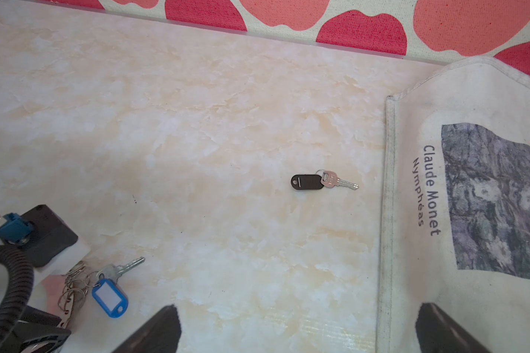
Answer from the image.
1. Toward the blue-and-white tag at pixel (109, 298), how far does the printed canvas tote bag at pixel (478, 193) need to go in each camera direction: left/right, up/down, forward/back? Use mm.
402 mm left, 114 mm down and 27 mm forward.
2. Judging by the photo, is the blue-and-white tag at pixel (109, 298) more to the left or more to the right than the black-headed key at pixel (309, 182)?
Left.
3. Compared to the black-headed key at pixel (309, 182), is the blue-and-white tag at pixel (109, 298) down or up on screen?
Down.
4. Determine whether a 400 mm forward translation of the gripper leaves the fingertips short of the point level with the black-headed key at pixel (309, 182). (Y/N)
N.
